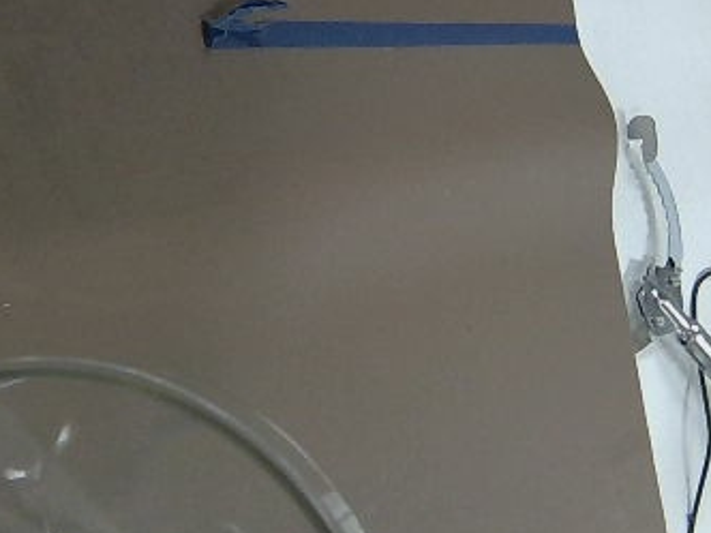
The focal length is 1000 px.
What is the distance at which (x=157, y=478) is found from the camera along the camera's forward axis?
294mm

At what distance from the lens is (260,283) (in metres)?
0.331

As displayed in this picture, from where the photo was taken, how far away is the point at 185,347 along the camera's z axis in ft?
1.016

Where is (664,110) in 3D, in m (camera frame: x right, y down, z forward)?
(0.232, -0.118, 0.749)

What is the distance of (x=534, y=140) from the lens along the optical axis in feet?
1.454

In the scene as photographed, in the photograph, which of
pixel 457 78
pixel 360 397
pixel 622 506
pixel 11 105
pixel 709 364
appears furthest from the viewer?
pixel 709 364

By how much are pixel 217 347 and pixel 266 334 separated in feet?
0.067

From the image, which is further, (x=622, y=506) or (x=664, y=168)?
(x=664, y=168)

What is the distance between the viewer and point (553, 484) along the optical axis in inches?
17.07

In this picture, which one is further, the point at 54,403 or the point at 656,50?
the point at 656,50

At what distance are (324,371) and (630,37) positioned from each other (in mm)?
477

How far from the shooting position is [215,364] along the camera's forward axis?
31.7 centimetres

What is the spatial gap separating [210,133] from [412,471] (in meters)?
0.147

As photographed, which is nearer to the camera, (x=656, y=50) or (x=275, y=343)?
(x=275, y=343)

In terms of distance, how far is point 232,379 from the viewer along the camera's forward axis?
1.053 ft

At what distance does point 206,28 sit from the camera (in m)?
0.322

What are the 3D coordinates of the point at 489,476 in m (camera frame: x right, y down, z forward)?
(0.053, 0.083, 0.404)

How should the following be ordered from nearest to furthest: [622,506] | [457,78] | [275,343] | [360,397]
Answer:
[275,343] → [360,397] → [457,78] → [622,506]

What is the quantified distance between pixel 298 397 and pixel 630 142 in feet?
1.463

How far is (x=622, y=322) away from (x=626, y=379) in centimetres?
2.7

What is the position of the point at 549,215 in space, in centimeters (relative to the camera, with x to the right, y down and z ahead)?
(8.6, -2.3, 44.6)

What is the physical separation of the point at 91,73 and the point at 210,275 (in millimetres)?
73

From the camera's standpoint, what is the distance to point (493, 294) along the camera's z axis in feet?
1.362
